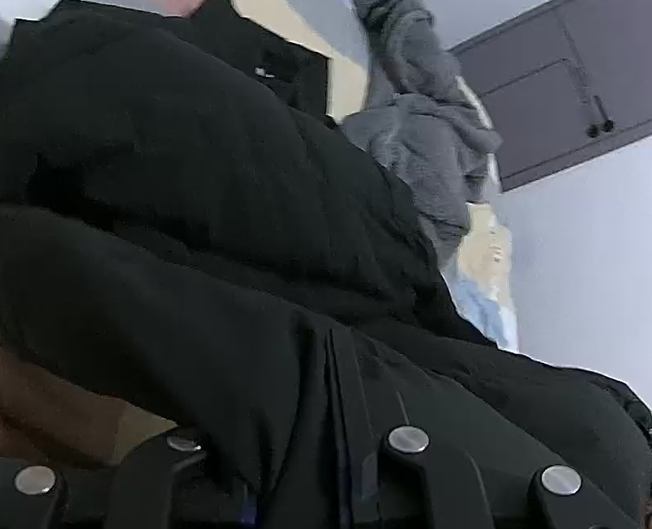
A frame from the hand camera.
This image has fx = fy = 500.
Query: Give the 3D distance separating the spot at (416, 13) and the spot at (534, 175).
a. 2.2 feet
b. 3.6 feet
Result: b
Query: Guess how far the spot at (637, 342) is from the lens.
a. 3.1 feet
b. 4.3 feet
Result: b
Query: Looking at this photo, is the spot at (542, 514) farther from the camera than the spot at (601, 151)?
a. Yes
b. No
Result: b
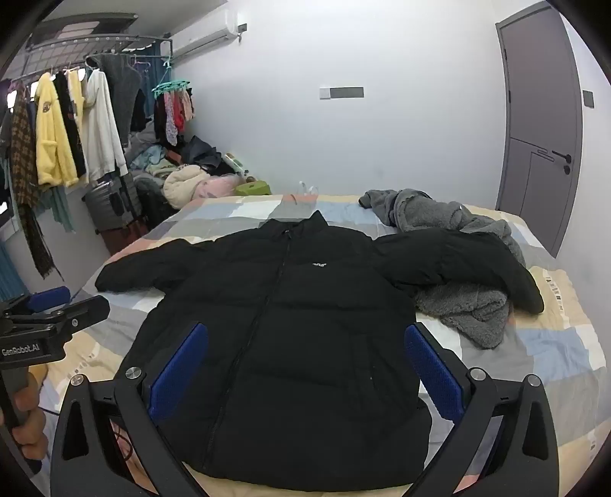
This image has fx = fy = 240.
Query: Give the 3D distance separating the spot at (212, 303) and the spot at (281, 55).
a. 3.4 feet
b. 6.1 feet
Result: b
Query: Guess how far the spot at (201, 246) is from the lens.
a. 7.0 feet
b. 3.9 feet
c. 2.1 feet
Result: c
Query: Looking at this photo, is the spot at (281, 55) farther from the camera than the spot at (442, 333)?
a. Yes
b. No
Result: a
